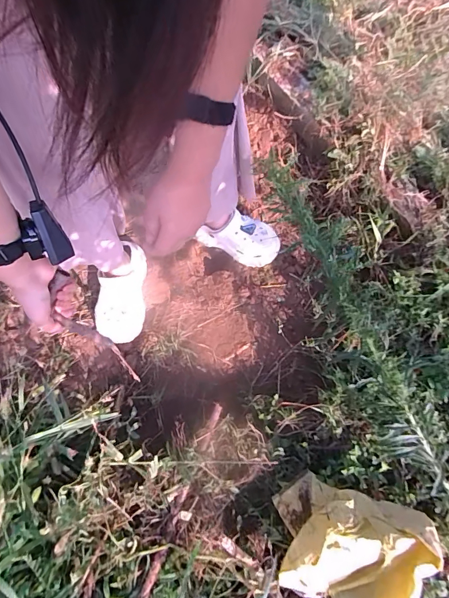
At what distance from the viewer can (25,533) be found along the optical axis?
0.61 metres

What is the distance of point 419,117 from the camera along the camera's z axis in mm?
1032

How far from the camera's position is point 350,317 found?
67.0 cm

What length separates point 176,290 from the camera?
101.2 centimetres

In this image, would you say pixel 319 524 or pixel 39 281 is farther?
pixel 319 524

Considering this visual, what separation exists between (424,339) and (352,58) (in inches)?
34.15

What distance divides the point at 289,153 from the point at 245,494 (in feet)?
3.00

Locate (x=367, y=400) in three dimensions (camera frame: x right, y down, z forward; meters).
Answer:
(0.289, 0.206, 0.770)

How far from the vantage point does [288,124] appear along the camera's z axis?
44.84 inches

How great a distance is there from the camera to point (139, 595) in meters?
0.60

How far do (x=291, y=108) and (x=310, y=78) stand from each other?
0.10 meters

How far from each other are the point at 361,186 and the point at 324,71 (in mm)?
356

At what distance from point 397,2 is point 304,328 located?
3.933 feet

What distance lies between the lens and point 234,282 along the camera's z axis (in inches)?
40.35

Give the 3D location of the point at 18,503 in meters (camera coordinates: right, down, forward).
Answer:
(-0.335, 0.333, 0.607)

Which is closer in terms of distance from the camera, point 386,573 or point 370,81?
point 386,573

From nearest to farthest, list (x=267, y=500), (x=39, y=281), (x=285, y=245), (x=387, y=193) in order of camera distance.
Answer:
(x=39, y=281)
(x=267, y=500)
(x=387, y=193)
(x=285, y=245)

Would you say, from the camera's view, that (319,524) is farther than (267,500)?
No

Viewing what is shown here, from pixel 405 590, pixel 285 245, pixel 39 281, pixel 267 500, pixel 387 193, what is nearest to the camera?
pixel 39 281

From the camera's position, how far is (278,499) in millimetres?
713

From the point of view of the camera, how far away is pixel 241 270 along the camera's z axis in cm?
104.0

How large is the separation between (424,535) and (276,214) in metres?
0.80

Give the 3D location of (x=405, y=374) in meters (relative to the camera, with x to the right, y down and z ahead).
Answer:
(0.317, 0.133, 0.666)
